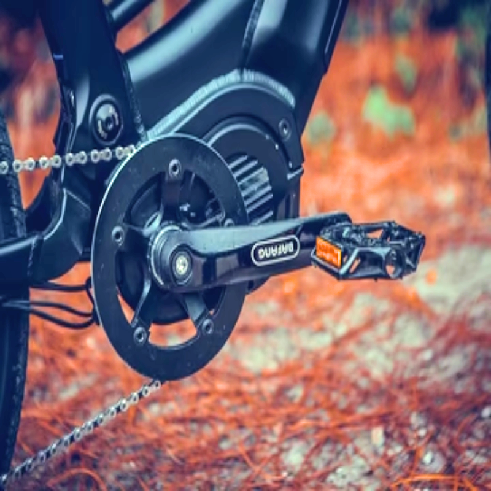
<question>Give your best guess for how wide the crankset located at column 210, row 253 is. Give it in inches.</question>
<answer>6.3 in.</answer>
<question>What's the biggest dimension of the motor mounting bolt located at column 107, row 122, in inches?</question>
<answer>1.3 in.</answer>
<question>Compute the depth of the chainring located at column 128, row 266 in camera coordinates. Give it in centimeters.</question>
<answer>106.7 cm.</answer>
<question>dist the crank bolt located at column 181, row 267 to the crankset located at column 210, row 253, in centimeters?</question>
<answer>2.9 cm.</answer>
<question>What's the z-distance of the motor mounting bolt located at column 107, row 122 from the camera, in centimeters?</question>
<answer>105.1 cm.</answer>
